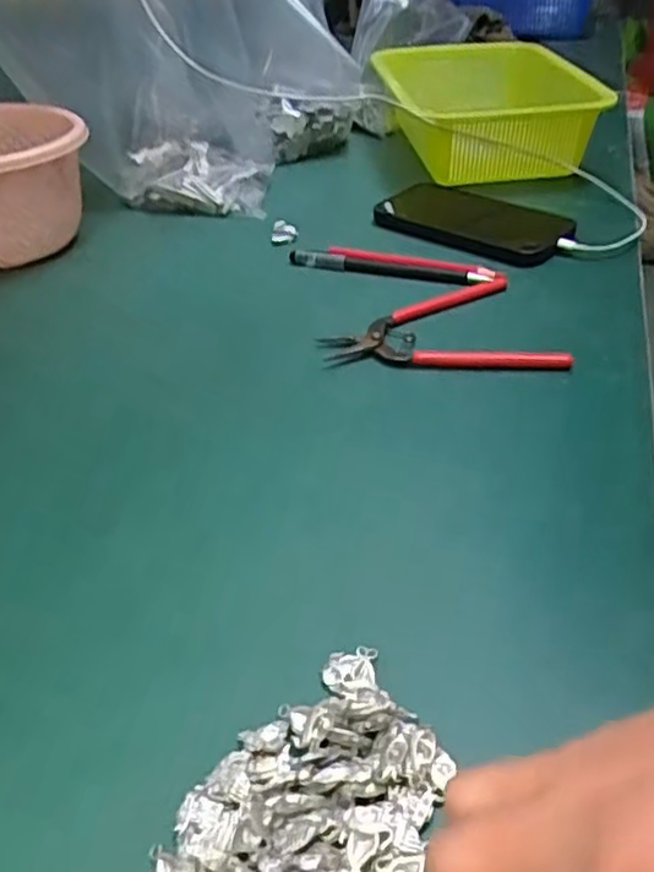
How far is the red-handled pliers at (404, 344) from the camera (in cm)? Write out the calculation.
Edges: (326, 359), (574, 359)
Real size across the line of sight ≈ 16.0 cm
Size in pixels = 574 − 326 = 248 px
Focal length ≈ 750 px
Distance from the camera = focal length × real size ÷ size in pixels = 750 × 16.0 ÷ 248 = 48.4 cm
